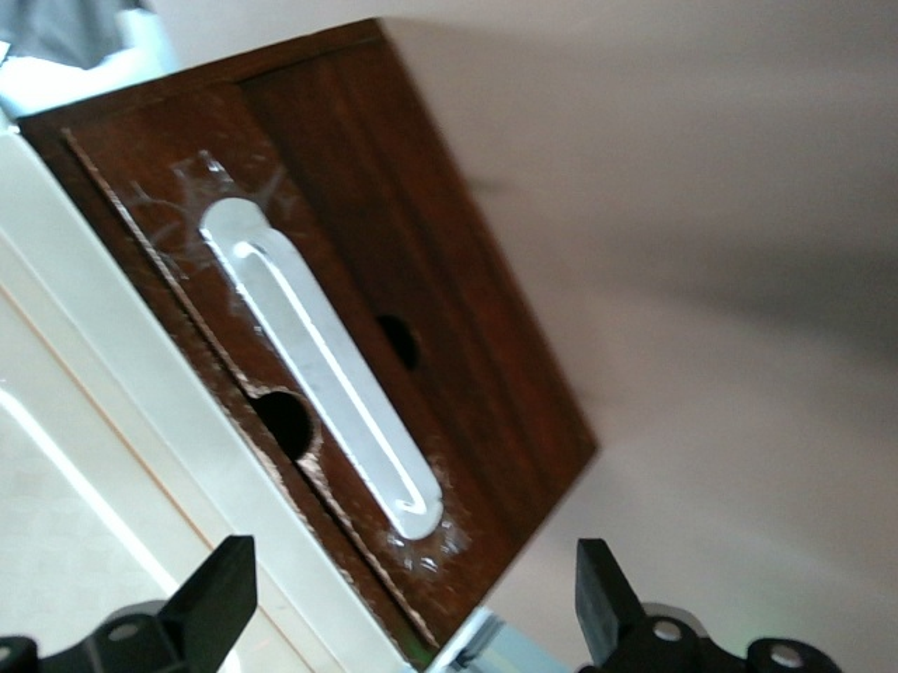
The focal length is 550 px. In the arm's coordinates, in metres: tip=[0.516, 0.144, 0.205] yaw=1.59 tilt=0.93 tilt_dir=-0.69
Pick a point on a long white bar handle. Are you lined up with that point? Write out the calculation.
Long white bar handle: at (323, 363)
Spot straight below the gripper: (702, 212)
Gap right in the picture ~ -0.111 m
Gap up in the picture ~ -0.054 m
Picture right, in the arm's axes = (cos(yaw), sin(yaw)) = (cos(1.59), sin(1.59)) = (-0.019, 1.000)
Picture up, in the arm's axes = (-sin(yaw), cos(yaw)) = (-1.000, -0.019)
Move = gap right * picture right + gap up * picture up = -0.111 * (-0.019, 1.000) + (-0.054) * (-1.000, -0.019) = (0.056, -0.110) m
New position = tip + move = (0.516, 0.144) + (0.056, -0.110) = (0.572, 0.034) m
Distance to move = sqrt(0.056**2 + (-0.110)**2) = 0.123 m
Lined up (within 0.02 m)? 0.123 >= 0.02, so no
